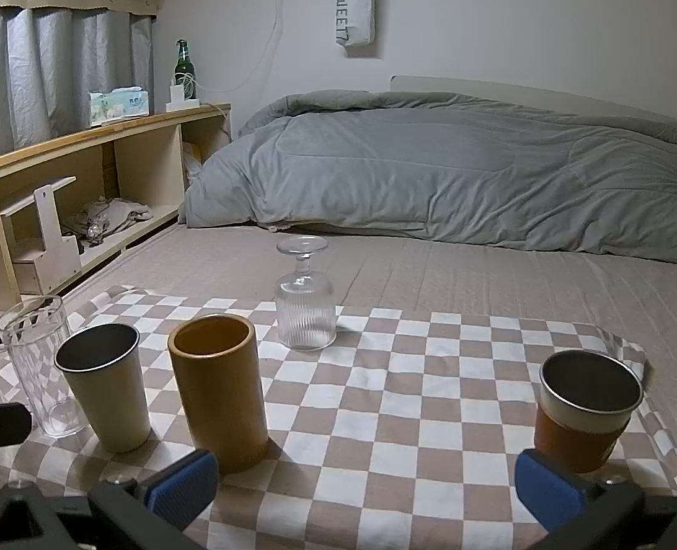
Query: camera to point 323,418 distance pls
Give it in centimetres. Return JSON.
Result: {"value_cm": 42.4}
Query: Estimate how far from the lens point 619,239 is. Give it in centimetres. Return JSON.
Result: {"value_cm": 103.0}
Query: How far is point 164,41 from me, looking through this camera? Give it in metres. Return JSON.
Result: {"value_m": 1.480}
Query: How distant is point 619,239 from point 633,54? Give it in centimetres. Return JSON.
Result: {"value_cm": 71.9}
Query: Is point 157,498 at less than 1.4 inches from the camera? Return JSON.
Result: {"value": false}
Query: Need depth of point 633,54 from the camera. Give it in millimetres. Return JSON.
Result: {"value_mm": 1179}
